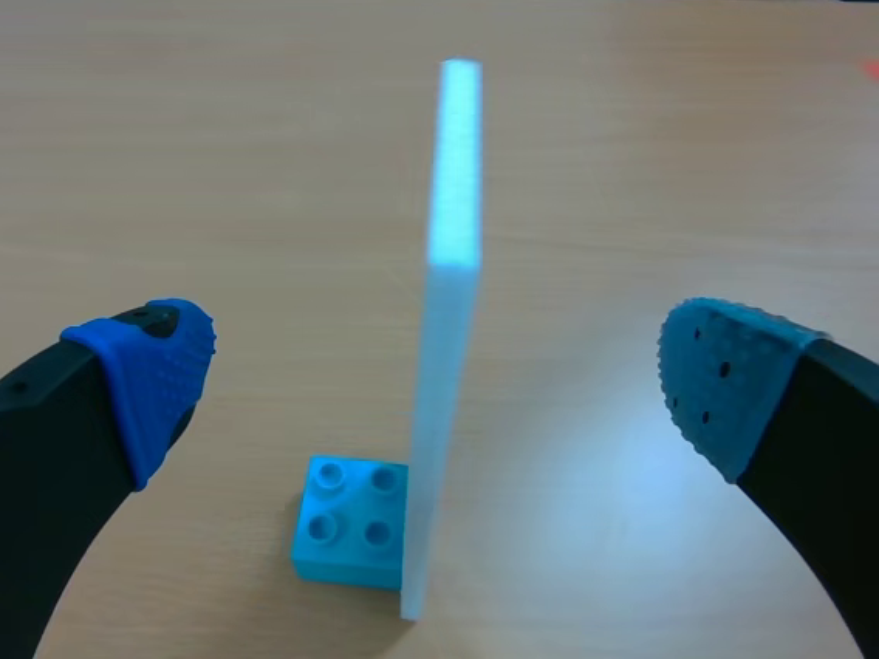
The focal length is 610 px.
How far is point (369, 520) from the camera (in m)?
0.168
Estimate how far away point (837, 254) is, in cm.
27.9
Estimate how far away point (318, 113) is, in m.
0.337
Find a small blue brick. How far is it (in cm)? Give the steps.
Pixel: (352, 525)
Endpoints: (344, 583), (358, 460)
Apparent size = sqrt((358 - 344)**2 + (583 - 460)**2) = 124 px
True size ~ 3.5 cm
Depth = focal length * true size / apparent size = 610 * 3.5 / 124 = 17.2 cm
